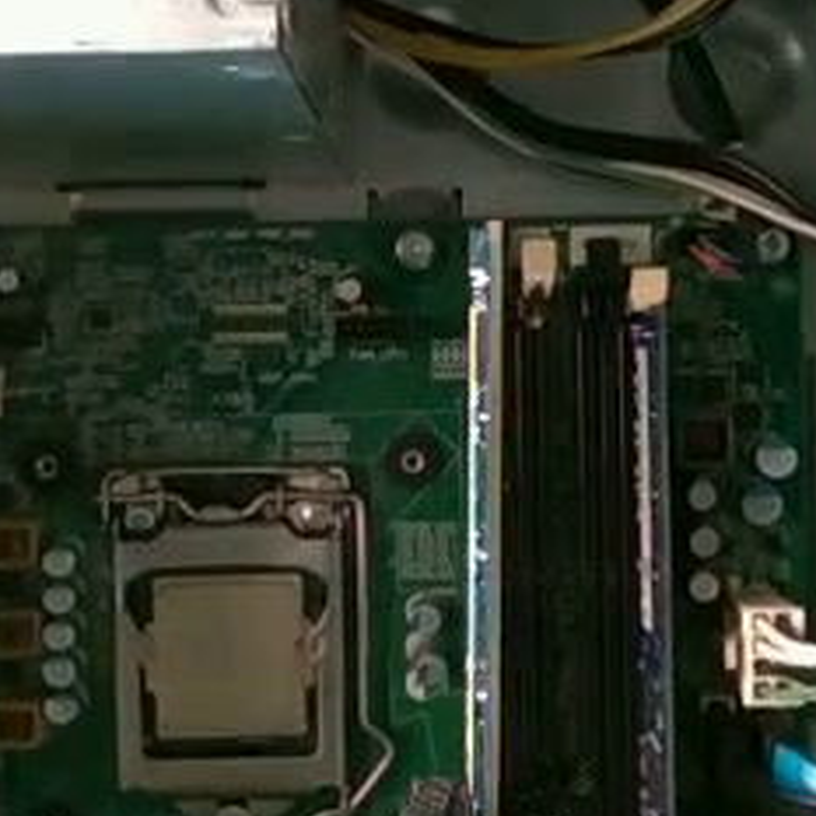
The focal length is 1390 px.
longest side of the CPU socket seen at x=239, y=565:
0.066 metres
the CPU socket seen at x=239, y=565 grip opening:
0.045 metres
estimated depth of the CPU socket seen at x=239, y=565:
0.279 metres
